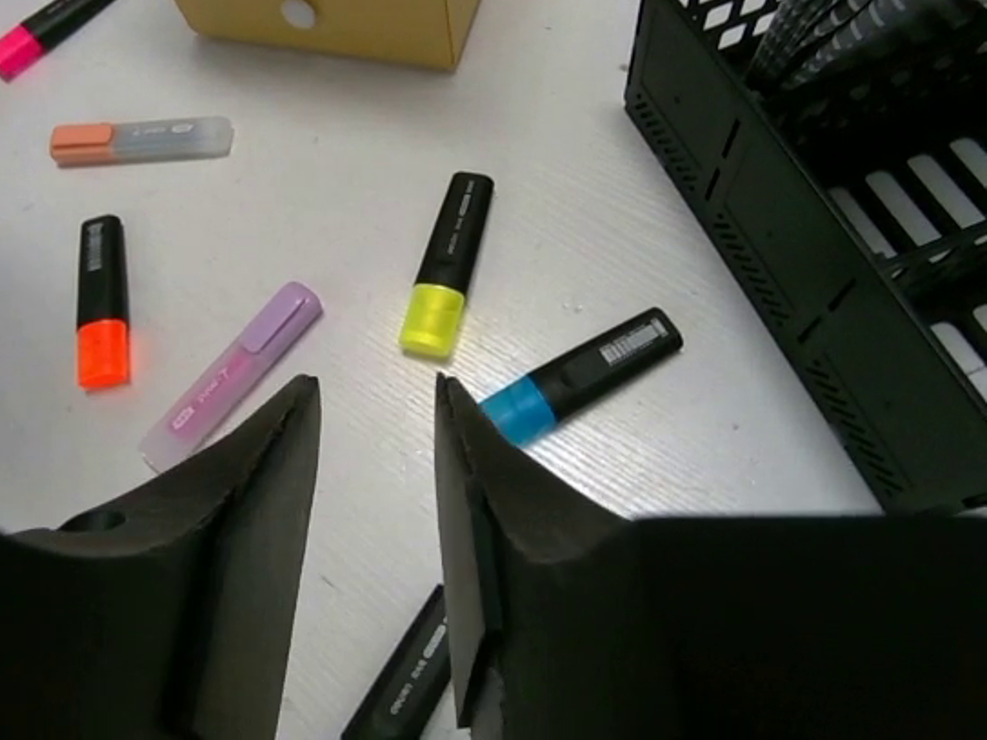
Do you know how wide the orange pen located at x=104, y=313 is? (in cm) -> 2.6
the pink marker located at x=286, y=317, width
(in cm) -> 2.4
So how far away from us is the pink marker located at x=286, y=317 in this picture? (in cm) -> 36.8
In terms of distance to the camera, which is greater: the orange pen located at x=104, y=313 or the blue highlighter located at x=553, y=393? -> orange pen
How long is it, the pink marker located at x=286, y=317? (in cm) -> 11.9
